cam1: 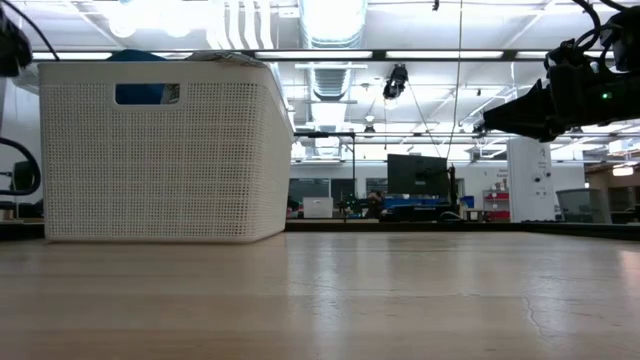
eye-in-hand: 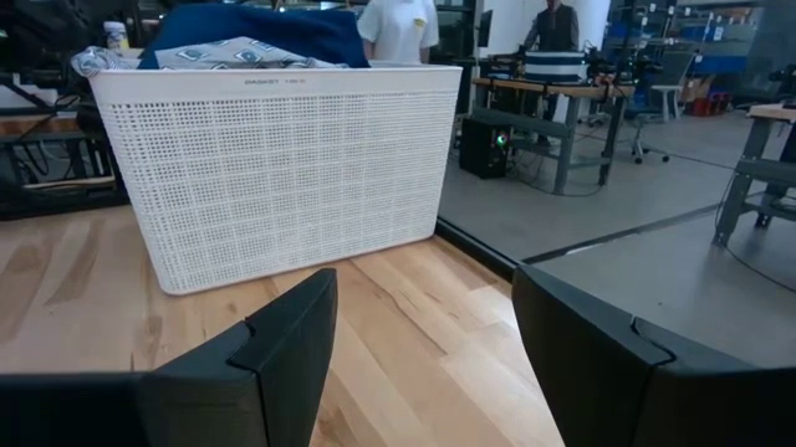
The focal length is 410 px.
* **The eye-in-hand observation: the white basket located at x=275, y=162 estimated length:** 331 mm
